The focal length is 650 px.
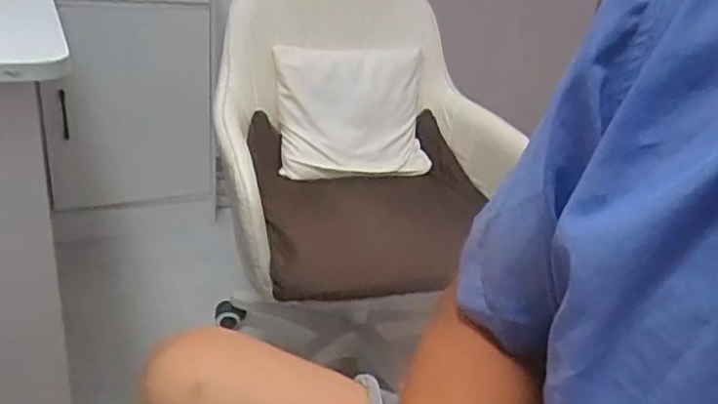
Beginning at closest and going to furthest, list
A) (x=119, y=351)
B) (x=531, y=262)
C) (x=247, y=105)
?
(x=531, y=262)
(x=247, y=105)
(x=119, y=351)

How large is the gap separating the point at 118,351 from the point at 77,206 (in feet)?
1.614

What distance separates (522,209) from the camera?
0.342m

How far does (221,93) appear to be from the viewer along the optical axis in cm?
108.3

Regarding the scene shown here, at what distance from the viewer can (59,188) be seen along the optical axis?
1562 millimetres

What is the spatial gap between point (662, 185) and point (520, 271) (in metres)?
0.114

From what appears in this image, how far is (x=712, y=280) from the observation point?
23.8cm

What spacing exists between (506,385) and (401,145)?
2.917 feet

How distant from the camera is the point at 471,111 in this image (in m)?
1.222

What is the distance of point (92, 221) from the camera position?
162.3cm

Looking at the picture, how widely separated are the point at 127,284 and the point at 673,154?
163.1 centimetres

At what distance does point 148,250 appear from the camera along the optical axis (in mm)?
1728

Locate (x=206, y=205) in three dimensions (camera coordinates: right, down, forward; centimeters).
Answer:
(-42.3, 0.9, 180.0)

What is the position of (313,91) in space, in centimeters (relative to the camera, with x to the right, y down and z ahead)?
(-8.5, -20.8, 121.8)

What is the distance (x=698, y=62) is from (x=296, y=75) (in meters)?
1.000

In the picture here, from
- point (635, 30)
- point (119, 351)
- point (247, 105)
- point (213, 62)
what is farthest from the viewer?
point (213, 62)

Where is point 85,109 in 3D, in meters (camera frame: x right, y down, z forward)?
(-0.666, -0.224, 1.579)

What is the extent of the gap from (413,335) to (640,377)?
978mm

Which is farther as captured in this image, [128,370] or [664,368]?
[128,370]

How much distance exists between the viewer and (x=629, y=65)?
0.274 meters

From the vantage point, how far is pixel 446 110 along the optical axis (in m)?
1.241

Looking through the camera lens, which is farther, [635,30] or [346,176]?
[346,176]
